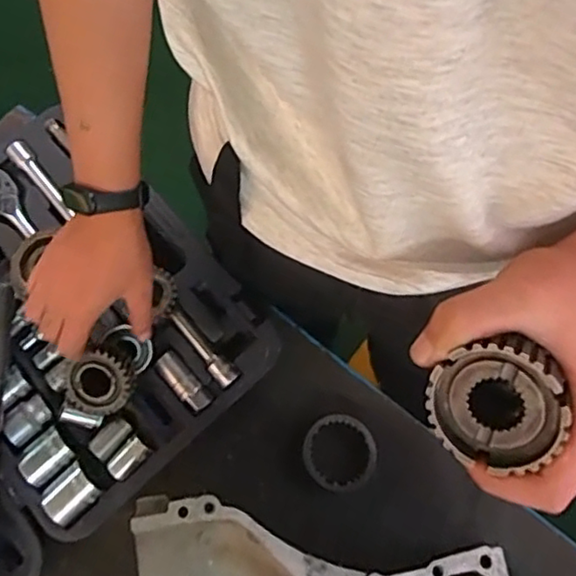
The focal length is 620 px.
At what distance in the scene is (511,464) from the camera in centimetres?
28.3

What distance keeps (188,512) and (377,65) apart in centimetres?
41.4

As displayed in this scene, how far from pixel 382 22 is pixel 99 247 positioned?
0.356 meters

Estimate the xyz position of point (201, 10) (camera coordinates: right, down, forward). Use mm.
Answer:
(-47, -149, 314)

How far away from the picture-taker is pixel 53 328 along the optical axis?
52.9 cm

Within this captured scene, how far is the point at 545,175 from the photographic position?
0.869 ft

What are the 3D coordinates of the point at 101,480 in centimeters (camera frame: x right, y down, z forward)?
(-17.3, 17.3, 60.1)

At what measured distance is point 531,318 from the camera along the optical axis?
0.907 ft

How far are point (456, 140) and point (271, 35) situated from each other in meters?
0.086

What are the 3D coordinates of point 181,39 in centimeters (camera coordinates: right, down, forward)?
(-5.7, -13.3, 31.3)

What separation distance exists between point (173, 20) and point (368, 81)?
0.512ft

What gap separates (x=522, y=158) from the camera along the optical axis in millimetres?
258

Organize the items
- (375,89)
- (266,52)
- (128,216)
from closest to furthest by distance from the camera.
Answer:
1. (375,89)
2. (266,52)
3. (128,216)

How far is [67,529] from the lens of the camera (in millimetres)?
592

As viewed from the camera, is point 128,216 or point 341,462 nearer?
point 128,216

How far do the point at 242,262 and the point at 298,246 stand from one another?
5.30 inches

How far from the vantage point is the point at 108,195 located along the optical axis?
0.473 meters

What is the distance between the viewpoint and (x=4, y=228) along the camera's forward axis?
2.100 feet

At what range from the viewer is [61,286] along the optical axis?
19.93 inches

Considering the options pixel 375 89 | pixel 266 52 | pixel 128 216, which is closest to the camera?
pixel 375 89

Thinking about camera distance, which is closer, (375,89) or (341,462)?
(375,89)

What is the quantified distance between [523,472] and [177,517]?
313 mm
